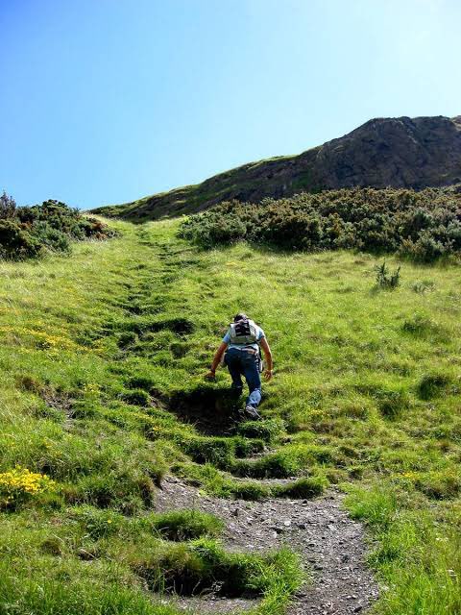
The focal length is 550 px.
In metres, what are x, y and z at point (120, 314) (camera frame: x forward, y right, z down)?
(17.38, -3.50, 0.23)

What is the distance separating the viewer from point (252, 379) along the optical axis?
11.5 m

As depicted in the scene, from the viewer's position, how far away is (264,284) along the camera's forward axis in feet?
67.1

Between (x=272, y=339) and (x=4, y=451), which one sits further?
(x=272, y=339)

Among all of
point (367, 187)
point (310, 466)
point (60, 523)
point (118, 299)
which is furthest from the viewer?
point (367, 187)

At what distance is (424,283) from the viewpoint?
1975 centimetres

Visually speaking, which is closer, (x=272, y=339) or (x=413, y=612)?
(x=413, y=612)

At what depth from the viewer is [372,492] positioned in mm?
7801

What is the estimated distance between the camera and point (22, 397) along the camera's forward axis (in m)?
9.18

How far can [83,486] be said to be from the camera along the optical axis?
6723 mm

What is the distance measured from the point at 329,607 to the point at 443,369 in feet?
27.8

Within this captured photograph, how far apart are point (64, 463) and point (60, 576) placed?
94.1 inches

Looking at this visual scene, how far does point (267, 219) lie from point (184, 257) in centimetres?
654

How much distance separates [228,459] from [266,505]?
4.90ft

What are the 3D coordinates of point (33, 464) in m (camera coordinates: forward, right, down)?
(6.94, -2.51, 2.00)

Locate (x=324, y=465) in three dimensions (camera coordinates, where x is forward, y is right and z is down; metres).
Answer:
(9.18, 1.57, 2.66)

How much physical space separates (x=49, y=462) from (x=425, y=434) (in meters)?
6.77

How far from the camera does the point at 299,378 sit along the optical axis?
41.9ft

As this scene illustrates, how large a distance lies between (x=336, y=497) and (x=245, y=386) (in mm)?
4563

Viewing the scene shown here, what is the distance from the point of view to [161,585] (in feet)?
17.5

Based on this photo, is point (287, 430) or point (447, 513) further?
point (287, 430)

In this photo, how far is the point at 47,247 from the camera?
24031mm

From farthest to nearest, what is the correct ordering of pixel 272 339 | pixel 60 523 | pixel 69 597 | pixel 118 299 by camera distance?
pixel 118 299 > pixel 272 339 > pixel 60 523 > pixel 69 597
